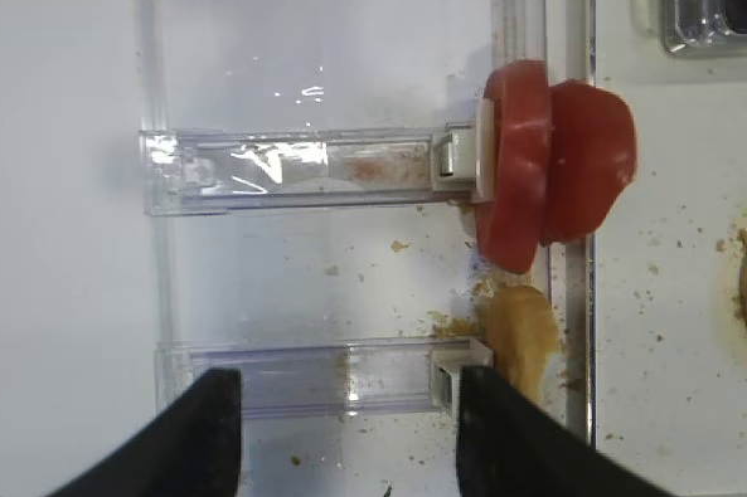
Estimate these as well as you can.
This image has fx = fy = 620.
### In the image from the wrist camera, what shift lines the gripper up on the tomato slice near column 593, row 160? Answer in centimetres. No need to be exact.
9 cm right, then 3 cm up

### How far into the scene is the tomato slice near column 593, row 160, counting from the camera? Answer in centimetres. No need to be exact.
22 cm

